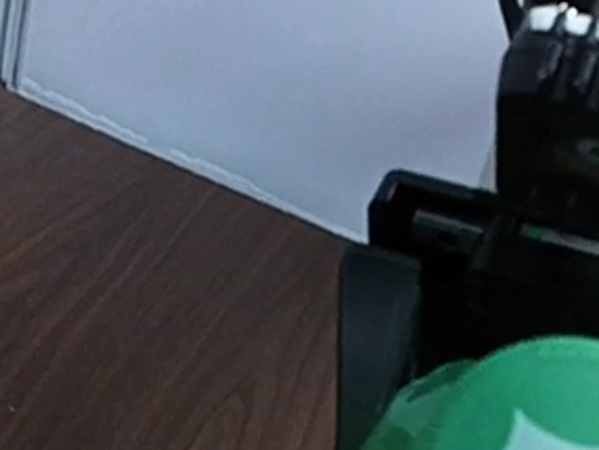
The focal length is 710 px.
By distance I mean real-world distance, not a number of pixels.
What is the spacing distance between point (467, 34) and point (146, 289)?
37.3cm

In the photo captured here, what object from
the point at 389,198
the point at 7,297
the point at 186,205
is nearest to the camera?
the point at 389,198

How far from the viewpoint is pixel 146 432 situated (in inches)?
17.64

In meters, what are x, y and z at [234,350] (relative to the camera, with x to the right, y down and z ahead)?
(-0.051, 0.094, 0.535)

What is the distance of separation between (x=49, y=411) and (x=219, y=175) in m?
0.389

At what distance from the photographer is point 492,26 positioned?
62.9 cm

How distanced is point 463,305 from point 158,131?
2.210 ft

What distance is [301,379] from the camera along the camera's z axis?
0.526 metres

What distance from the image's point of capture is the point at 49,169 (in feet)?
2.160

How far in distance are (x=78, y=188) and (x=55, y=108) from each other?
0.656ft

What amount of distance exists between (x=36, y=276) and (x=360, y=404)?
445 millimetres

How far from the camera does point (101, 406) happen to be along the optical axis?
45.4 cm

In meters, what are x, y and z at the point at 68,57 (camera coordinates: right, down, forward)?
(-0.278, -0.193, 0.798)

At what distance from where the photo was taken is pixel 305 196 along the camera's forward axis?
2.534 ft

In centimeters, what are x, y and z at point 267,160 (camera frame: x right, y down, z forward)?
(-3.5, -6.9, 76.9)

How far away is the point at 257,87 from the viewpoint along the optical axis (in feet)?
2.411

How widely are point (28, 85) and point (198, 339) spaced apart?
467 mm

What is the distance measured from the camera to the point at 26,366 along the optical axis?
461 millimetres

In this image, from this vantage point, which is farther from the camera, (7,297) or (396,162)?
(396,162)

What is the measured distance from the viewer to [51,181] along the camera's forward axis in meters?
0.645

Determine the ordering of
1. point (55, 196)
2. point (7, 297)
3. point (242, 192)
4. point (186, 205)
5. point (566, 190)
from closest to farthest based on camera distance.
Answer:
point (566, 190) → point (7, 297) → point (55, 196) → point (186, 205) → point (242, 192)

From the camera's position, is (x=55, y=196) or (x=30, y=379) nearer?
(x=30, y=379)

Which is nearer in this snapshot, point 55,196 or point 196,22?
point 55,196
